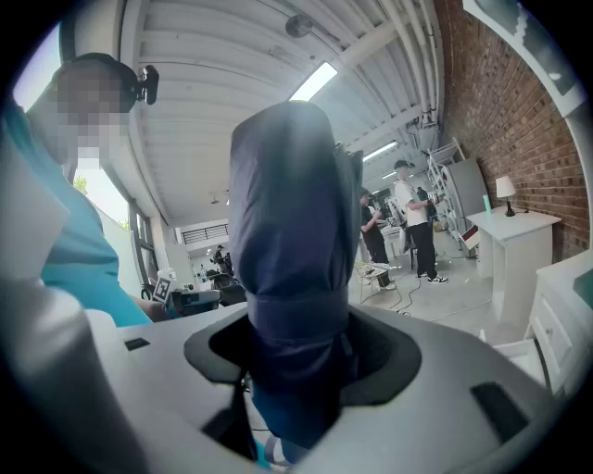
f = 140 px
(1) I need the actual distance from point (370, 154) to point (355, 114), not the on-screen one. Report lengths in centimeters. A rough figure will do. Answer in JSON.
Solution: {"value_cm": 117}
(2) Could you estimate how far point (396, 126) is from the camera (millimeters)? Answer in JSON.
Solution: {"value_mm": 2079}
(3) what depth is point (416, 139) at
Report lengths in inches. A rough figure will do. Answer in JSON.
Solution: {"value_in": 98}
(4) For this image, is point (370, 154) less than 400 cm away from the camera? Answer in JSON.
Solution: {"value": true}
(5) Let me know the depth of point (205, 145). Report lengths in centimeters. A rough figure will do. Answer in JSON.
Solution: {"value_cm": 171}
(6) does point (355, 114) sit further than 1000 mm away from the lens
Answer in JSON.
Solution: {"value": true}
